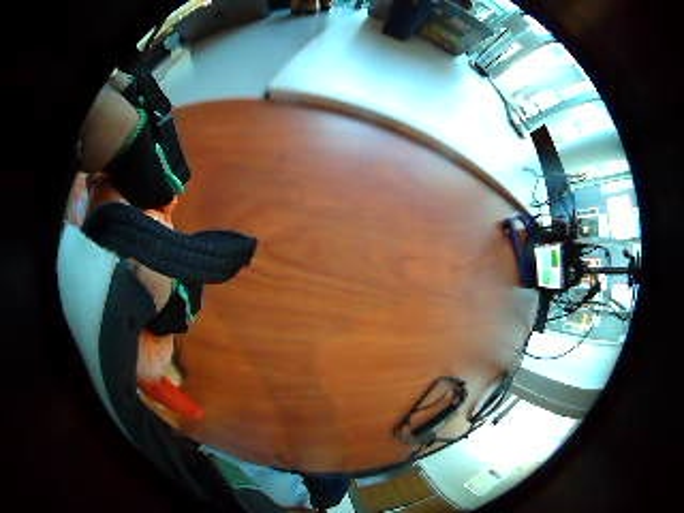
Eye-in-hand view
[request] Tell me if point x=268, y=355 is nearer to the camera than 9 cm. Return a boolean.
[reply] False
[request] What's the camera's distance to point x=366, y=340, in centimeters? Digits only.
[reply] 15.2
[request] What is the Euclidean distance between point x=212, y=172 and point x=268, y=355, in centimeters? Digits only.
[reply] 19.2
